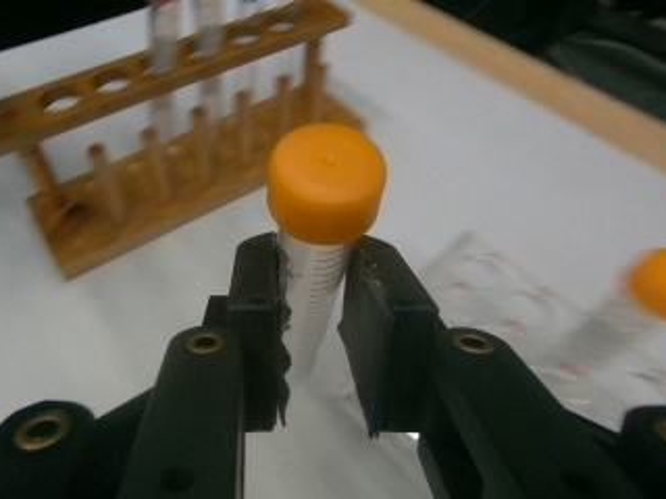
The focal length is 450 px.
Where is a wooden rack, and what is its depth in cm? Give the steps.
Pixel: (144, 192)
Opposite edges: (39, 186), (319, 54)
Apparent size = √((319 − 39)² + (186 − 54)²) = 310 px
True size ≈ 21.0 cm
Distance from the camera = focal length × true size ÷ apparent size = 450 × 21.0 ÷ 310 = 30.5 cm
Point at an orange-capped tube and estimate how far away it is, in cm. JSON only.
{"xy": [327, 171], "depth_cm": 6.4}
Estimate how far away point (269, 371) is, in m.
0.07
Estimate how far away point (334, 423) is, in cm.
22.4
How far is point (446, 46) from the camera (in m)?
0.48
